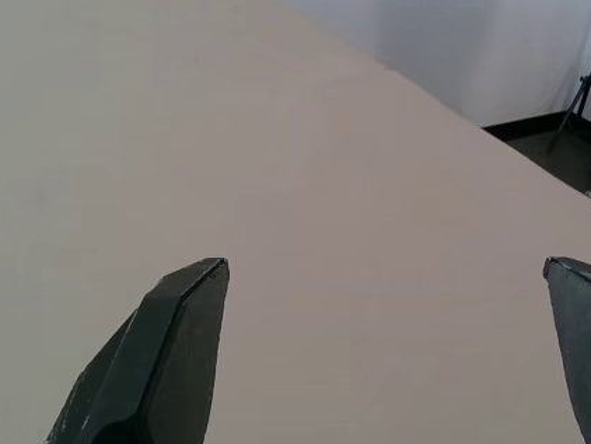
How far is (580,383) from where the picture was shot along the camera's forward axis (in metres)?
0.098

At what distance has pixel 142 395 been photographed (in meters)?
0.078

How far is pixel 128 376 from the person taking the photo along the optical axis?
0.082 metres

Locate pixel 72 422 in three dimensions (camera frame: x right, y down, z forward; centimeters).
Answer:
(-3.0, 2.7, 7.6)

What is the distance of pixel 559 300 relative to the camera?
0.361ft

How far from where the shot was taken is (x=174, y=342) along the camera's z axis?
8.9 centimetres

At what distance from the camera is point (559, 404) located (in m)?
0.201

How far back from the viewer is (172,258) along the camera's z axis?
285mm

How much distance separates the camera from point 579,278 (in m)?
0.102

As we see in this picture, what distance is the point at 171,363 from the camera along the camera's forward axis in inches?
3.44
